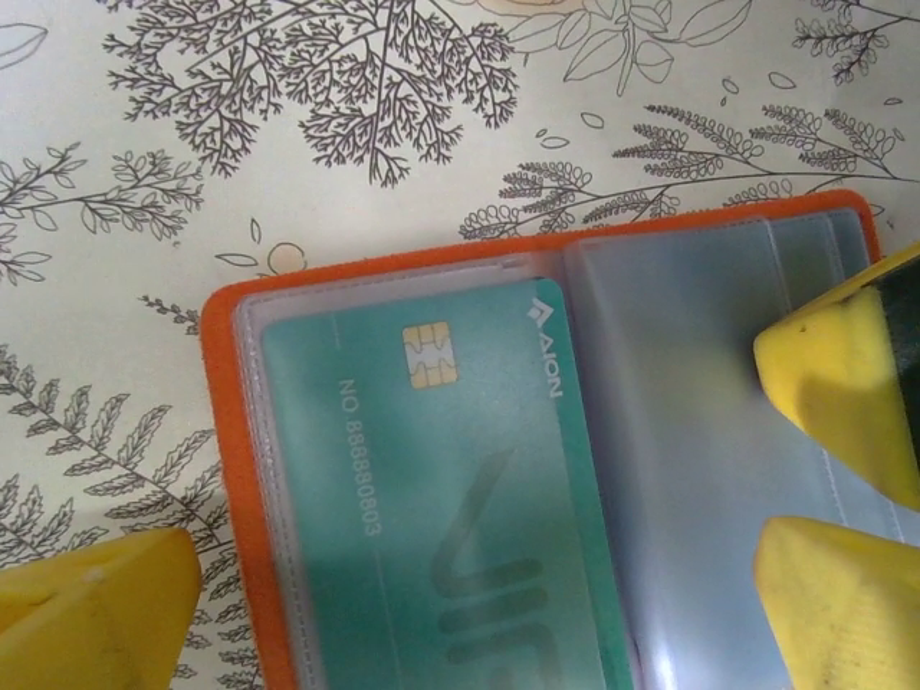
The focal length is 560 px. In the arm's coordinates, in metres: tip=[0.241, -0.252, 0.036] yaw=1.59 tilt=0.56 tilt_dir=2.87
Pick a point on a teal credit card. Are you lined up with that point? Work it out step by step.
Teal credit card: pixel (431, 489)
Where the gripper would land: (467, 537)
Gap right in the picture ≈ -0.006 m
Gap up in the picture ≈ 0.008 m
Picture right, in the arm's axes = (cos(yaw), sin(yaw)) = (cos(1.59), sin(1.59)) = (-0.019, 1.000)
Picture up, in the arm's axes = (-sin(yaw), cos(yaw)) = (-1.000, -0.019)
Move = gap right · picture right + gap up · picture up = -0.006 · (-0.019, 1.000) + 0.008 · (-1.000, -0.019) = (-0.008, -0.006) m
Target = tip + move = (0.241, -0.252) + (-0.008, -0.006) = (0.233, -0.258) m
Length of the move = √((-0.008)² + (-0.006)²) = 0.010 m
Lined up (within 0.02 m)? 0.010 < 0.02, so yes
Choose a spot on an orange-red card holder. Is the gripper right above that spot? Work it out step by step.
Orange-red card holder: pixel (224, 431)
Where the gripper would land: (467, 537)
Gap right in the picture ≈ -0.044 m
Gap up in the picture ≈ 0.020 m
Picture right, in the arm's axes = (cos(yaw), sin(yaw)) = (cos(1.59), sin(1.59)) = (-0.019, 1.000)
Picture up, in the arm's axes = (-sin(yaw), cos(yaw)) = (-1.000, -0.019)
Move = gap right · picture right + gap up · picture up = -0.044 · (-0.019, 1.000) + 0.020 · (-1.000, -0.019) = (-0.019, -0.044) m
Target = tip + move = (0.241, -0.252) + (-0.019, -0.044) = (0.222, -0.296) m
Length of the move = √((-0.019)² + (-0.044)²) = 0.048 m
Lined up (within 0.02 m)? 0.048 ≥ 0.02, so no
